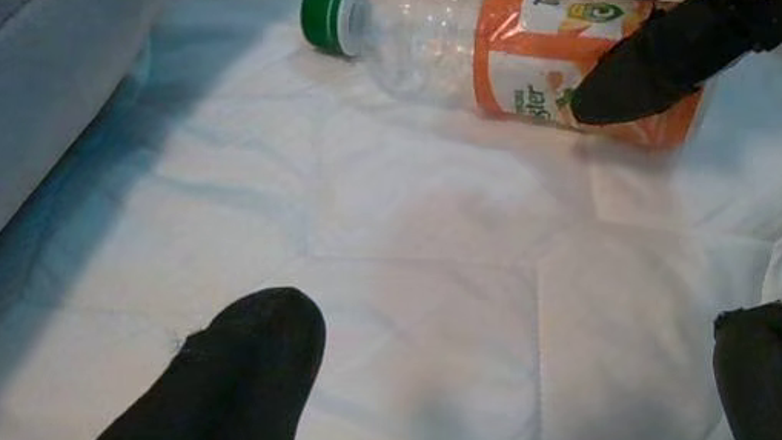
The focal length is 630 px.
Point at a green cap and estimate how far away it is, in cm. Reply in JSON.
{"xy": [329, 6], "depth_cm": 27.8}
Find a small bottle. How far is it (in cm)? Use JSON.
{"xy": [500, 51], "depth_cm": 25.7}
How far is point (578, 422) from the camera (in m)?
0.244
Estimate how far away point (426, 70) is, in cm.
28.7
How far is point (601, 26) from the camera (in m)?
0.242
